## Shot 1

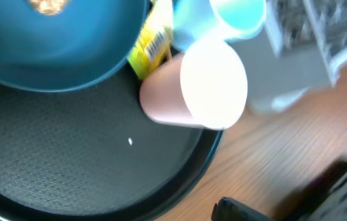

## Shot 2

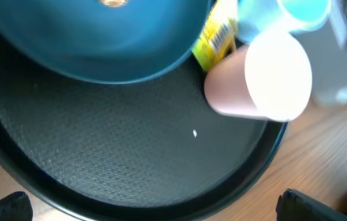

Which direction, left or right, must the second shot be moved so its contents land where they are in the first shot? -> left
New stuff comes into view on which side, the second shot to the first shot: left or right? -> right
